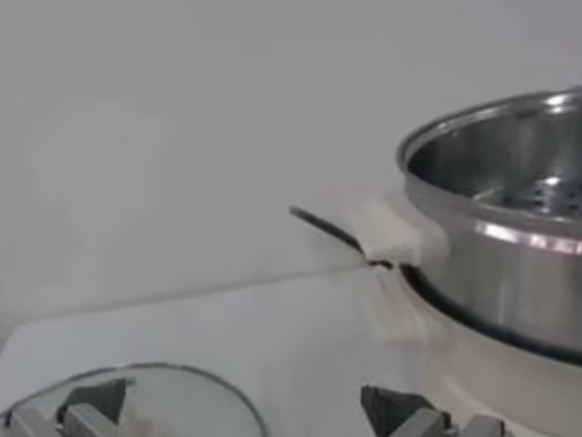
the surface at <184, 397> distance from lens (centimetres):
49.7
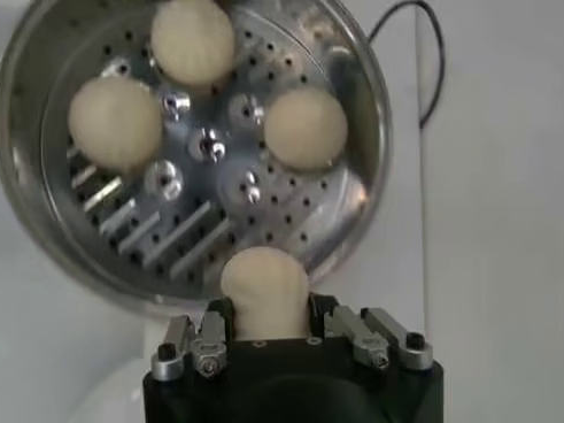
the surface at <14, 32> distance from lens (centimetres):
24.6
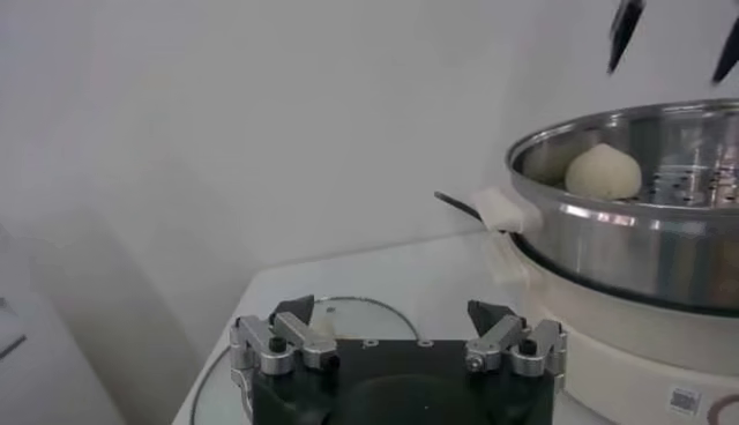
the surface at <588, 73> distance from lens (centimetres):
56.7
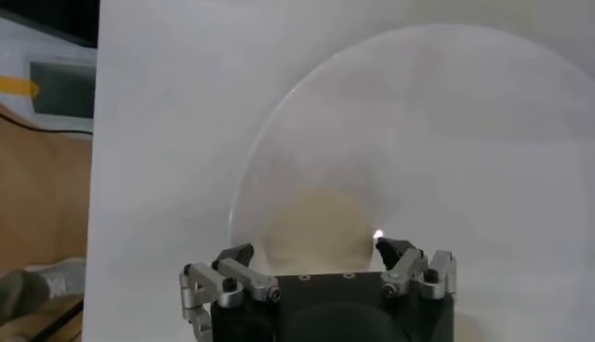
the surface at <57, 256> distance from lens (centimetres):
93.7
